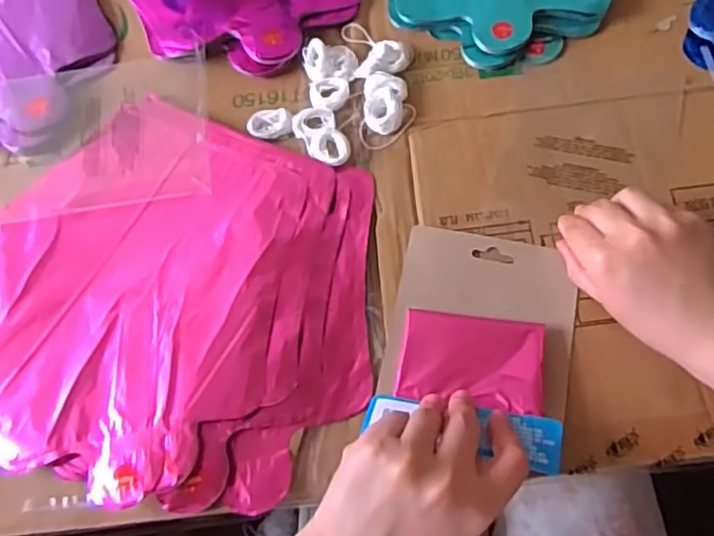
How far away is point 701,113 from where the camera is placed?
44.8 centimetres

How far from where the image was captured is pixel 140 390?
0.42 m

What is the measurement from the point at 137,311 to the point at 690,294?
1.105 ft

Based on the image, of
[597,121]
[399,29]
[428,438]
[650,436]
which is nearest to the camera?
[428,438]

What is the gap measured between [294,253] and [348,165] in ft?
0.25

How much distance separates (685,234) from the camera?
353 mm

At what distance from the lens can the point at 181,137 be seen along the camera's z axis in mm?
491

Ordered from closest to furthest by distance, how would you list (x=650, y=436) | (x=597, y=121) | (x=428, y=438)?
(x=428, y=438), (x=650, y=436), (x=597, y=121)

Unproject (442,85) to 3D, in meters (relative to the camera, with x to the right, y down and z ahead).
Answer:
(0.065, -0.138, 0.486)

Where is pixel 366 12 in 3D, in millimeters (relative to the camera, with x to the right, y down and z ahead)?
(9, -207, 521)

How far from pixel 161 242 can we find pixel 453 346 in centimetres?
20.8

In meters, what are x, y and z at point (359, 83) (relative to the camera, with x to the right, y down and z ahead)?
(0.003, -0.141, 0.494)

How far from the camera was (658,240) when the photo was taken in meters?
0.35

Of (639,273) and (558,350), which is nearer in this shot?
(639,273)

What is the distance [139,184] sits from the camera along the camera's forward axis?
48.0 cm

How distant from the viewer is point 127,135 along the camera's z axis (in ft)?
1.62

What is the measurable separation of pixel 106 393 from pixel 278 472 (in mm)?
116

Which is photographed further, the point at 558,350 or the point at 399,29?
the point at 399,29

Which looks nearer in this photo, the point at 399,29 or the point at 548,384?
the point at 548,384

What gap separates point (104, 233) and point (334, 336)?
17.6cm

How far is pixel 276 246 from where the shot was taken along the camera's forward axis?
44.5 centimetres

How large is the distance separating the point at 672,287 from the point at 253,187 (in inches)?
10.91

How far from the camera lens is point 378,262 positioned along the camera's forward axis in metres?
0.45
